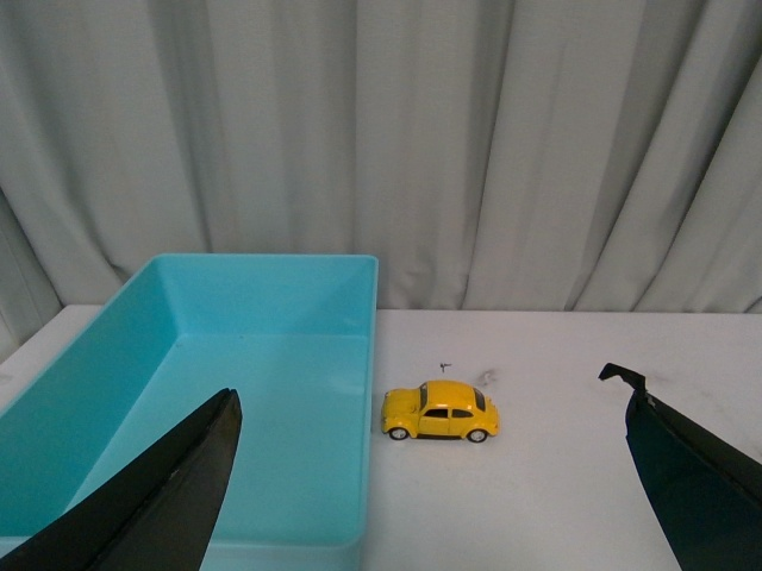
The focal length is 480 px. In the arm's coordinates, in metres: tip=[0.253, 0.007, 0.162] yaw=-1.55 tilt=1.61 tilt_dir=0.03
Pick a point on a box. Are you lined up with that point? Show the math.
Box: pixel (269, 358)
Spot straight below the gripper: below the picture
Error right in the picture ≈ -0.125 m
Error up in the picture ≈ 0.345 m
Picture right, in the arm's axes = (cos(yaw), sin(yaw)) = (cos(-1.55), sin(-1.55)) = (0.021, -1.000)
Picture up, in the arm's axes = (-sin(yaw), cos(yaw)) = (1.000, 0.021)
Move = error right · picture right + error up · picture up = -0.125 · (0.021, -1.000) + 0.345 · (1.000, 0.021) = (0.342, 0.132) m
New position = tip + move = (0.253, 0.007) + (0.342, 0.132) = (0.595, 0.139) m
Length of the move = √(0.342² + 0.132²) = 0.367 m
Lined up (within 0.02 m)? 0.367 ≥ 0.02, so no
